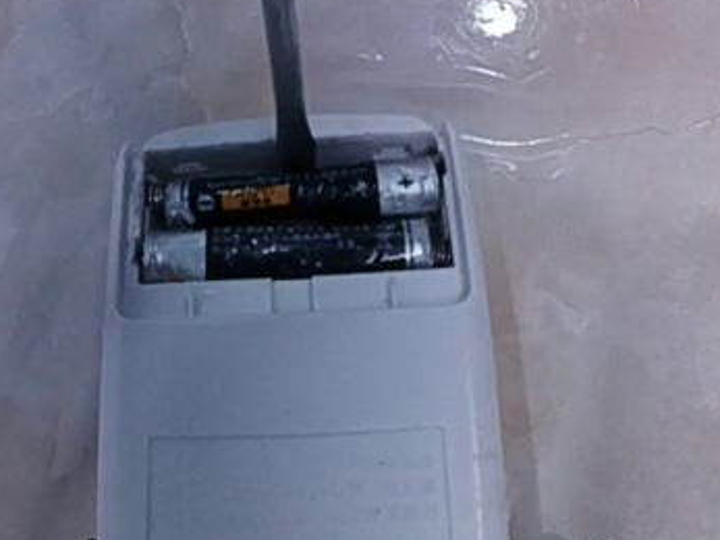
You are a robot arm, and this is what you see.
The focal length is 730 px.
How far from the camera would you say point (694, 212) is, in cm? About 11.1 cm.
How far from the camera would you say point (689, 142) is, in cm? About 11.4 cm.
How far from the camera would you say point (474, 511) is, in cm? About 8.9 cm.
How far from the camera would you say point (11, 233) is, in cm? About 13.8 cm.
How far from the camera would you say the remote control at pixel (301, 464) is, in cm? About 9.0 cm.
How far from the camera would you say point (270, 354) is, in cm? About 9.6 cm.
